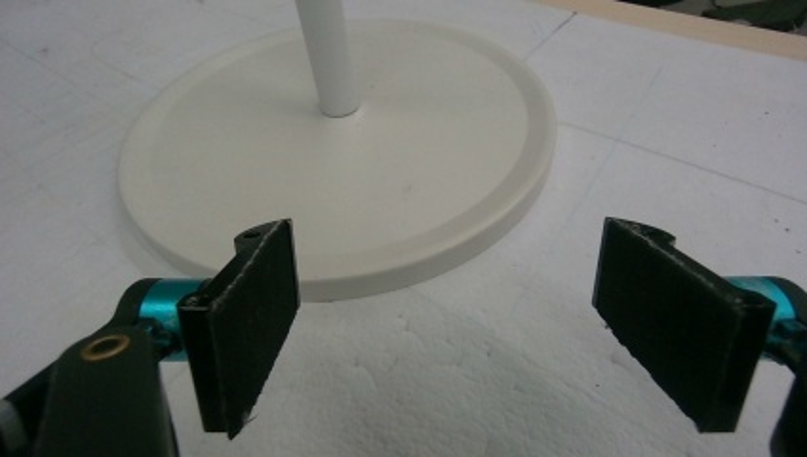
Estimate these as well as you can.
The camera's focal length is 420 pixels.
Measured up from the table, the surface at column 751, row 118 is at 0 centimeters.
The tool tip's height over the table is 3 centimeters.
